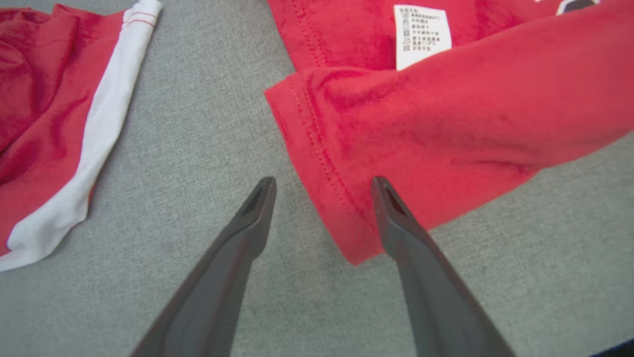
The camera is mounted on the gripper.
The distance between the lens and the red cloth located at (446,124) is 10.6 cm.
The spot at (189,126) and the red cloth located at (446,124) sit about 14.2 cm from each other.
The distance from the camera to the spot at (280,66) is 14.1 cm.
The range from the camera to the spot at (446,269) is 6.6 cm.
